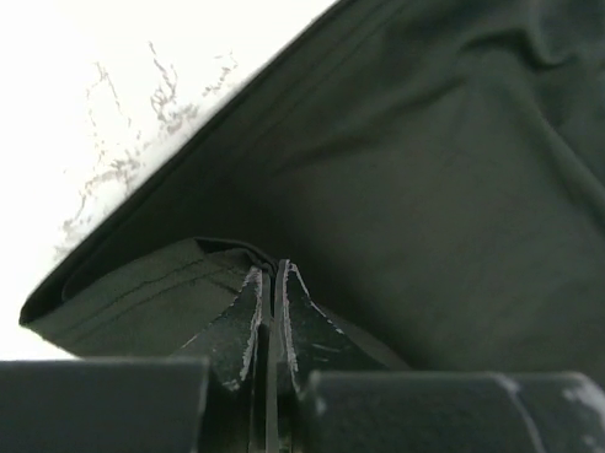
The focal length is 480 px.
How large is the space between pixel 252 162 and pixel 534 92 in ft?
0.523

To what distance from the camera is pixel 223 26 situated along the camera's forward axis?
0.567 feet

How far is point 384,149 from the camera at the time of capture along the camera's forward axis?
0.228 meters

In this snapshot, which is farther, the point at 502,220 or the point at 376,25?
the point at 502,220

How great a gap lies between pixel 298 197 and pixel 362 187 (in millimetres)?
34

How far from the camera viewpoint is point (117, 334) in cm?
18.9

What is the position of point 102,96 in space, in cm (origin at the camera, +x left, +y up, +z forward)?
(7.1, 4.6, 16.5)

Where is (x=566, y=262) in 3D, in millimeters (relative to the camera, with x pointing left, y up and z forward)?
(-183, -25, 342)

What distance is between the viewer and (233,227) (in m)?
0.210

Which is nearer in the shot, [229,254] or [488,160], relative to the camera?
[229,254]

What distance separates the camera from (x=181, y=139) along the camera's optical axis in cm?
18.4

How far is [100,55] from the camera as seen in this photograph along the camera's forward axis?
0.159 metres

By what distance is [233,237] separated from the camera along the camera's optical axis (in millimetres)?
212

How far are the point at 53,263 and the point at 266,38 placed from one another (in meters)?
0.120

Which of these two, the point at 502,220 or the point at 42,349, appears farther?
the point at 502,220

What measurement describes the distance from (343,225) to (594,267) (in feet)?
0.764

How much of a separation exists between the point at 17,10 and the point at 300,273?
15.7 centimetres

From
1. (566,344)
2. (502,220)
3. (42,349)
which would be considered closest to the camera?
(42,349)

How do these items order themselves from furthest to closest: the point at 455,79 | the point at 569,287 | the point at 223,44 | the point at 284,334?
1. the point at 569,287
2. the point at 455,79
3. the point at 223,44
4. the point at 284,334

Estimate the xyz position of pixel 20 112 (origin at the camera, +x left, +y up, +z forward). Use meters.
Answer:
(0.095, 0.038, 0.156)

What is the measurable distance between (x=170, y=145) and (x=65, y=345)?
9.0 centimetres

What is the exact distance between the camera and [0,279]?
17.7cm

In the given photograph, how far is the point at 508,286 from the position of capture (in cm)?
32.4
